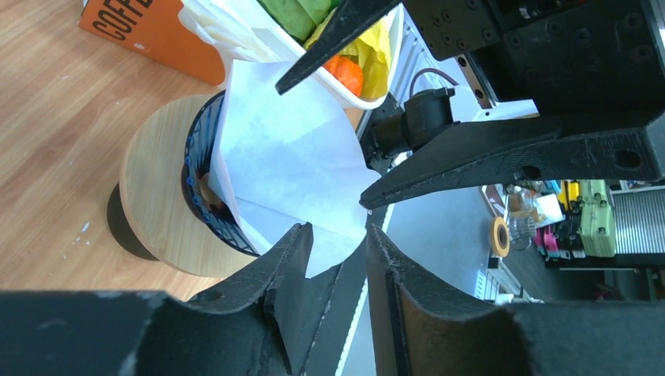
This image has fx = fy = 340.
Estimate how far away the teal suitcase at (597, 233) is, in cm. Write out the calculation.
Actual size ≈ 54.6 cm
Endpoints: (597, 205), (597, 256)
Size in pixels = 256 - 205 = 51 px
Distance from the camera = focal length * actual size / size in pixels = 340 * 54.6 / 51 = 364.0 cm
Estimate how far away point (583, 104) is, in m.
0.13
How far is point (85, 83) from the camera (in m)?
0.29
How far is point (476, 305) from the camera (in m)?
0.07
